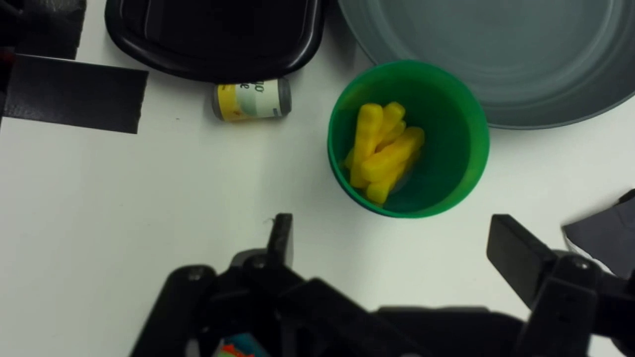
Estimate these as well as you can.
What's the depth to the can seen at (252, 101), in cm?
25.0 cm
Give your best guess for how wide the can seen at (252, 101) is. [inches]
1.0 in
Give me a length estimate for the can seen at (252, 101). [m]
0.054 m
